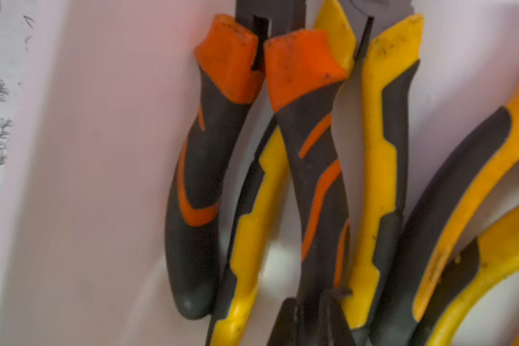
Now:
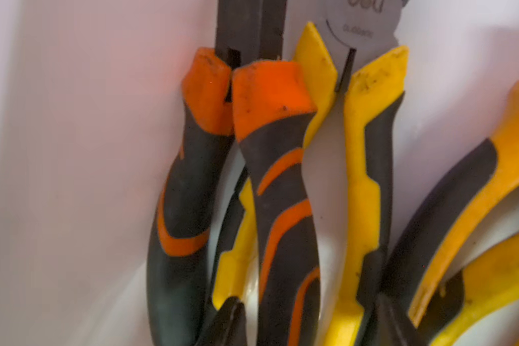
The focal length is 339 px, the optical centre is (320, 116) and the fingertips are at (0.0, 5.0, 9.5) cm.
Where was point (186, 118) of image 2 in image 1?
[203, 86]
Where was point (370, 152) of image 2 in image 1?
[387, 115]
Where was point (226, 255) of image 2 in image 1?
[245, 218]
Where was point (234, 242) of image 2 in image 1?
[253, 205]
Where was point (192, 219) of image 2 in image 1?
[211, 187]
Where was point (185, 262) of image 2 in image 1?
[204, 230]
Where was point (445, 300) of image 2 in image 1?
[460, 267]
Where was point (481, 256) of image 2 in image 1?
[497, 222]
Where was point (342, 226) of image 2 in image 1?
[360, 189]
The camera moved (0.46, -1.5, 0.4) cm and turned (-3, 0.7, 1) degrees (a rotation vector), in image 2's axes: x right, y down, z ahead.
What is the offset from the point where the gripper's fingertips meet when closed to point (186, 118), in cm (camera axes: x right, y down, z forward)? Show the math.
Match in image 1: (203, 86)
Lens distortion: small
With the camera's turn undone = (203, 86) rotated by (3, -0.7, -1) degrees = (197, 70)
Shift in y = 70 - 118 = -48 px
Pixels from centre = 70 - 116 = -46 px
Depth = (focal length * move down - pixels from centre * move ahead) / shift = (339 * (-1.5) - (-46) * 0.4) / (-48) = (-508.5 - (-18.4)) / (-48) = -490.1 / (-48) = 10.2 cm
Right of the camera = (x - centre x) * depth / focal length = (186 - 320) * 10.2 / 339 = -4.0 cm
Down from the camera = (y - centre y) * depth / focal length = (118 - 116) * 10.2 / 339 = 0.1 cm
From the fingertips = (right, down, depth) - fingertips = (-4.0, 0.1, 10.2) - (0.0, 5.0, 9.5) = (-4.0, -4.9, 0.7) cm
Between the fingers? no
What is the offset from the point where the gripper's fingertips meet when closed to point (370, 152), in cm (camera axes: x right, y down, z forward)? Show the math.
Match in image 1: (387, 115)
Lens distortion: small
With the camera's turn undone = (387, 115) rotated by (3, -0.7, -1) degrees = (383, 96)
Shift in y = 96 - 152 = -56 px
Pixels from centre = 96 - 116 = -20 px
Depth = (focal length * move down - pixels from centre * move ahead) / shift = (339 * (-1.5) - (-20) * 0.4) / (-56) = (-508.5 - (-8)) / (-56) = -500.5 / (-56) = 8.9 cm
Right of the camera = (x - centre x) * depth / focal length = (370 - 320) * 8.9 / 339 = 1.3 cm
Down from the camera = (y - centre y) * depth / focal length = (152 - 116) * 8.9 / 339 = 0.9 cm
From the fingertips = (right, down, depth) - fingertips = (1.3, 0.9, 8.9) - (0.0, 5.0, 9.5) = (1.3, -4.1, -0.6) cm
Between the fingers? no
